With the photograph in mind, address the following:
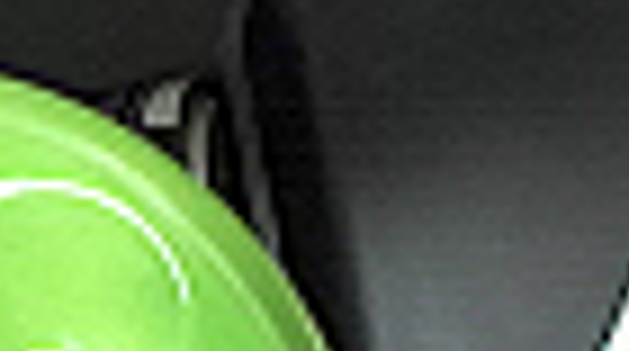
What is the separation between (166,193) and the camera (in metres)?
0.133

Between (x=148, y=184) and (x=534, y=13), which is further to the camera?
(x=534, y=13)

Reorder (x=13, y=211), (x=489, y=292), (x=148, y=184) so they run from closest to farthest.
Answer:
(x=148, y=184)
(x=13, y=211)
(x=489, y=292)

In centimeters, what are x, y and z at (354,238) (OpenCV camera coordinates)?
(1.7, 2.9, 39.1)

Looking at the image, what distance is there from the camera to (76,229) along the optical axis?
0.530 feet

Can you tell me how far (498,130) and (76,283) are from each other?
25.9 cm

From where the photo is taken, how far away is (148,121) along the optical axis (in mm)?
324

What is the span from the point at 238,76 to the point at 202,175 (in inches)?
2.31

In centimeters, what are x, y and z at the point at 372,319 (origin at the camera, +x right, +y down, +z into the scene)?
(2.5, 6.5, 38.9)

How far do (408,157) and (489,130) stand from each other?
0.038 m

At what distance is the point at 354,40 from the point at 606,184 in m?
0.126

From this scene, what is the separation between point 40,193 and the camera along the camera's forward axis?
0.158 metres

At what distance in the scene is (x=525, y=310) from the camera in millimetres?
381

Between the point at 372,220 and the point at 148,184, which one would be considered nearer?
the point at 148,184

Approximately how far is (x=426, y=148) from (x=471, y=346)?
3.53 inches

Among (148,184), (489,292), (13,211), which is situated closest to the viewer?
(148,184)

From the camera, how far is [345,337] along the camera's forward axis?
1.282 feet

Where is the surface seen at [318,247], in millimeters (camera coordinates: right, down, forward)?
(1, 33, 392)

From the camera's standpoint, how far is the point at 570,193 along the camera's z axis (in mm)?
380

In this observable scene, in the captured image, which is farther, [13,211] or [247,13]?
[247,13]

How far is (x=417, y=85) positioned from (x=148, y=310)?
0.821ft

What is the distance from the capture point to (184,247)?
145mm

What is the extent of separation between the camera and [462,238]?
1.265 ft
